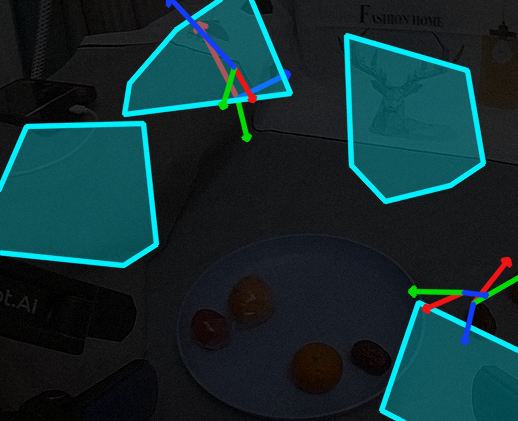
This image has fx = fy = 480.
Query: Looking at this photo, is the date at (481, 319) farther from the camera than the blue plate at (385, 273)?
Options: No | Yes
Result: No
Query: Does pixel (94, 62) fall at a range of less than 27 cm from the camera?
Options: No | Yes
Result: No
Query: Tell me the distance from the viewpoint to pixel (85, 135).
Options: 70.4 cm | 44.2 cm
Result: 44.2 cm
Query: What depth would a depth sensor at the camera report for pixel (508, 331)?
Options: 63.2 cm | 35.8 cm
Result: 35.8 cm
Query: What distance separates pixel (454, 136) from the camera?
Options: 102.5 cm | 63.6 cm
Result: 63.6 cm
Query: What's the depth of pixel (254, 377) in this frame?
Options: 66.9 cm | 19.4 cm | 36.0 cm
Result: 36.0 cm
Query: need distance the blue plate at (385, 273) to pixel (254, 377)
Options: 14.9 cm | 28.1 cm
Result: 14.9 cm
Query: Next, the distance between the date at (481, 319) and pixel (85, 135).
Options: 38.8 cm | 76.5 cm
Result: 38.8 cm
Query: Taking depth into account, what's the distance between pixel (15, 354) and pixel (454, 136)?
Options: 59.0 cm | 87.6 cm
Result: 59.0 cm
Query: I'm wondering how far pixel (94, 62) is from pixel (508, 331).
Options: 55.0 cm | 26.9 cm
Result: 55.0 cm
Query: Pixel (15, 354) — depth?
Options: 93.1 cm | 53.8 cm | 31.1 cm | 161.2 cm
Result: 31.1 cm
